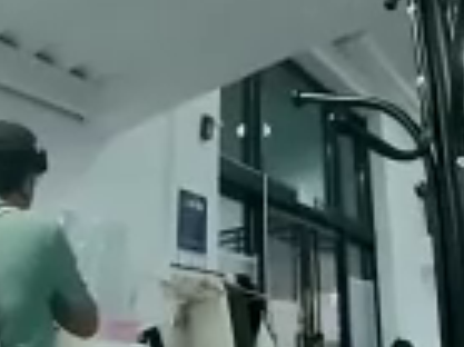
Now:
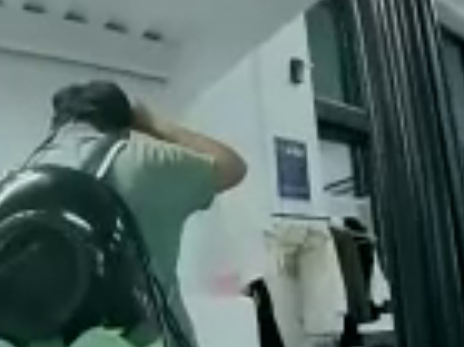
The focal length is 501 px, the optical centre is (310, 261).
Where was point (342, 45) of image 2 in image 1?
[248, 108]
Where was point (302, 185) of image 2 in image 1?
[199, 238]
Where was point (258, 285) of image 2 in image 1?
[153, 333]
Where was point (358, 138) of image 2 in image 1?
[253, 198]
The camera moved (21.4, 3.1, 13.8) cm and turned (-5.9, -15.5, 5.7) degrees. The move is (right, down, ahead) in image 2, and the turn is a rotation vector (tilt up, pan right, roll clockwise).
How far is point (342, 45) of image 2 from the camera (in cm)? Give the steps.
Match in image 1: (248, 108)
Lens distortion: too large to triangulate
Depth ~ 469.6 cm
